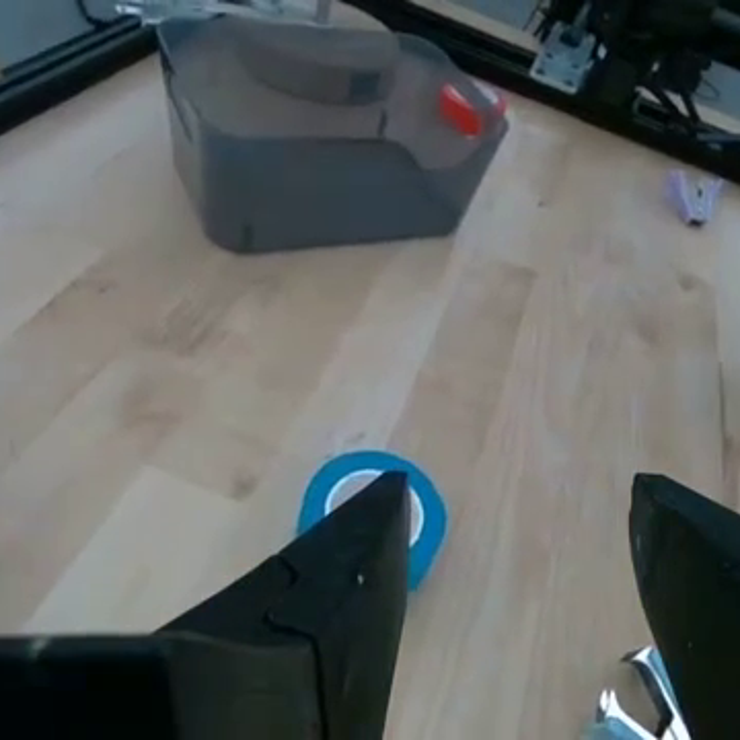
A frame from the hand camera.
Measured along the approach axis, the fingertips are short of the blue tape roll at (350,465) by 16.6 centimeters.
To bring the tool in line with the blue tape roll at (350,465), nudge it left.
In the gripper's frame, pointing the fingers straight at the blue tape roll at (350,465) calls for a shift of 5.6 centimeters to the left and 8.2 centimeters down.
